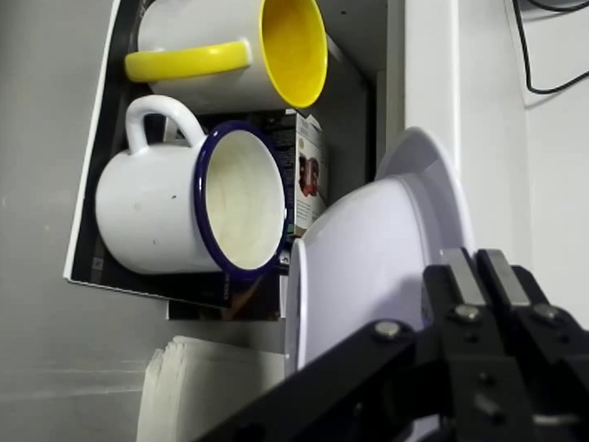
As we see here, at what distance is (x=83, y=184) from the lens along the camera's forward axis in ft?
1.094

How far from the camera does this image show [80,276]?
1.074 ft

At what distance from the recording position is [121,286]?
0.352m

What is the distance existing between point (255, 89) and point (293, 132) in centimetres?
15.5

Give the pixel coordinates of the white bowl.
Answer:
[371, 260]

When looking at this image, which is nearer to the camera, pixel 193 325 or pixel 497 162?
pixel 193 325

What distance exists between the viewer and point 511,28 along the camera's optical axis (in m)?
0.726

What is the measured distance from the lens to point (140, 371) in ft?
1.206

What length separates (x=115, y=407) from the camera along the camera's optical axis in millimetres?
349

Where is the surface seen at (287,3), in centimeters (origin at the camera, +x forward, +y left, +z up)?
(37.7, 0.4, 14.5)

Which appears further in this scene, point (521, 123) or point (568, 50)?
point (568, 50)

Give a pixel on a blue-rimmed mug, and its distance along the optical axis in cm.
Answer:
(154, 205), 31.4 cm

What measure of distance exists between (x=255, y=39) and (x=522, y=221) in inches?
20.84

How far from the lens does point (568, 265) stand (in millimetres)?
818

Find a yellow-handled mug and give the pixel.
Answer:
(207, 17)

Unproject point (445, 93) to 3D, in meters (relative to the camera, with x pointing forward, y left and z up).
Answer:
(0.353, -0.098, 0.083)

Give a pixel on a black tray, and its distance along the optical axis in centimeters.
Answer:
(112, 269), 34.6 centimeters

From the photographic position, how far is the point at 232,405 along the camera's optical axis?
0.414m

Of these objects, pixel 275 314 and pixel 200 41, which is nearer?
pixel 200 41

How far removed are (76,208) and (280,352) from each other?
0.246m

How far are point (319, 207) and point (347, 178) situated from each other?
0.049 m
